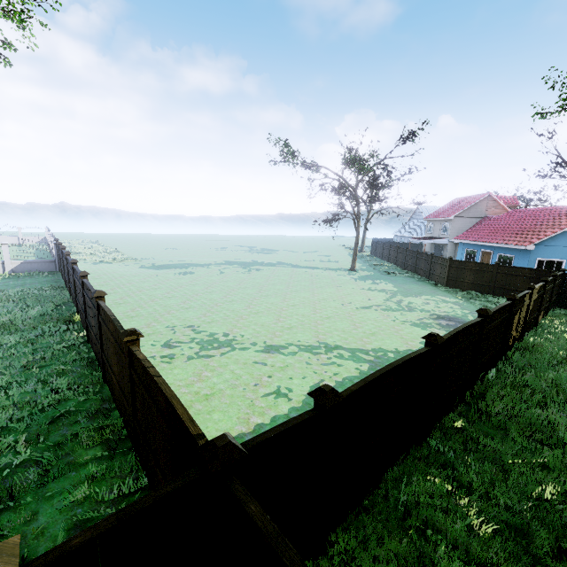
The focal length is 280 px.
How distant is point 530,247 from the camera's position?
20312mm

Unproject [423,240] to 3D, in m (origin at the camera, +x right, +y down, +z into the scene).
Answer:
(18.96, -5.80, 38.28)

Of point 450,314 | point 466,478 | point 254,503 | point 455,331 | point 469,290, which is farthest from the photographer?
point 469,290

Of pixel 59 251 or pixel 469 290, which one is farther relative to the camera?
pixel 469 290

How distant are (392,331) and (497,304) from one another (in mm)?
10190

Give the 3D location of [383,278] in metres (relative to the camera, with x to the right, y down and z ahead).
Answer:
(9.26, -0.45, 26.34)

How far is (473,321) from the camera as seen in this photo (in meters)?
6.88

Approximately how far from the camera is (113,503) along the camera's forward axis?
4508mm

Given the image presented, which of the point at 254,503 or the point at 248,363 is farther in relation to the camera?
the point at 248,363

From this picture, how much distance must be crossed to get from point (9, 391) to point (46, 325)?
4.98m

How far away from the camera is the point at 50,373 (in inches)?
319

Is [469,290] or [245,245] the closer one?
[469,290]

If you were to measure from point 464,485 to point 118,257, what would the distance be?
35.7 m

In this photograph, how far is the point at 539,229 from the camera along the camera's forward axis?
71.0 ft

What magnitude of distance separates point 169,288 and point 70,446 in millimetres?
13791

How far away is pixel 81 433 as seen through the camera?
585 centimetres

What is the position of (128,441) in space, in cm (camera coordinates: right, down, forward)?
(-315, 322, 578)

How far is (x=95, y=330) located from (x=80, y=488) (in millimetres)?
5017

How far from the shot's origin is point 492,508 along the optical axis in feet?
14.9

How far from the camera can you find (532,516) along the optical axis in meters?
4.37

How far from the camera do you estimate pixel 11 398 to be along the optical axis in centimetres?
696

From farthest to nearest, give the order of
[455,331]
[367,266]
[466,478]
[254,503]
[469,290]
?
[367,266] → [469,290] → [455,331] → [466,478] → [254,503]

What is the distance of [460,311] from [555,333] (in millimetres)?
4147
